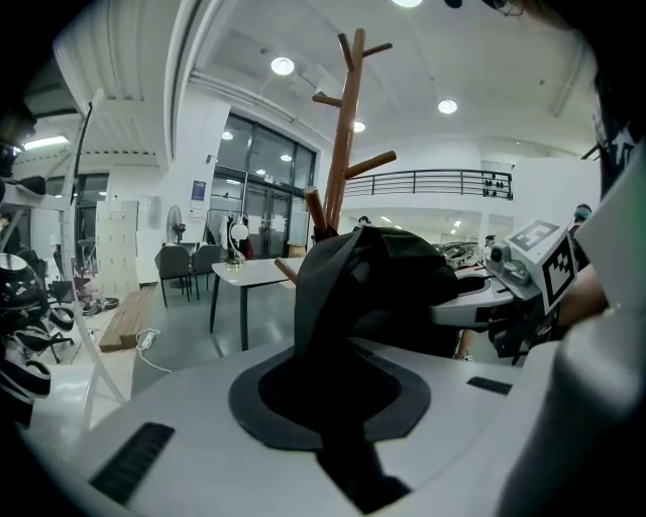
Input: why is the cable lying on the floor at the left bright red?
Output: it isn't red, it's white
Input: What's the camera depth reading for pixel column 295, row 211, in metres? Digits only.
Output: 5.17
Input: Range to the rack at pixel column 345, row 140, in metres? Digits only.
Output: 0.23
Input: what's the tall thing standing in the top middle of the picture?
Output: it's a wooden coat rack with pegs sticking out like branches.
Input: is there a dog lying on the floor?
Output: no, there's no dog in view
